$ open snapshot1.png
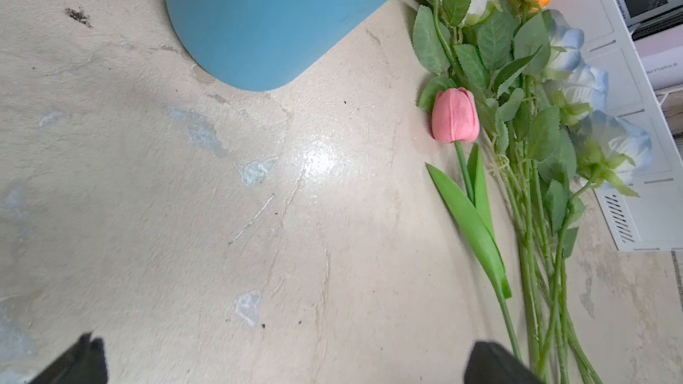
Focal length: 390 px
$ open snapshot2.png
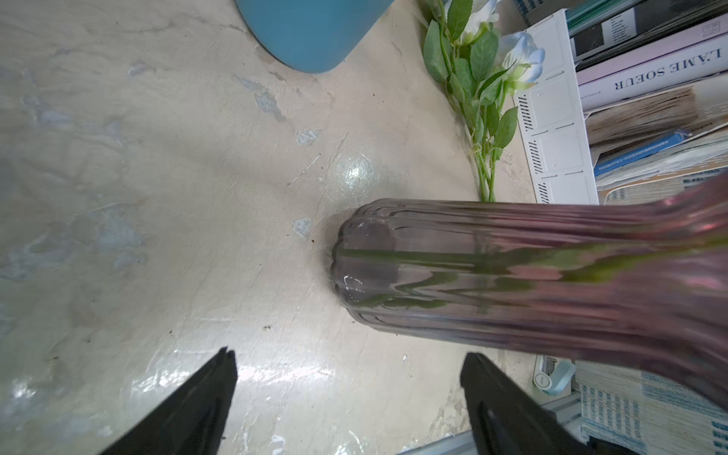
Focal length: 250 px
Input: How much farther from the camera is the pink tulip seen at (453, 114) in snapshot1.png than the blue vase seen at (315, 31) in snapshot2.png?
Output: 14.5 cm
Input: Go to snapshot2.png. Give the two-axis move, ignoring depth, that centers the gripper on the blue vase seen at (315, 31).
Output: left: 2.4 cm / up: 11.6 cm
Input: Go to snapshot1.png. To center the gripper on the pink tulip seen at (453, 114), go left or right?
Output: right
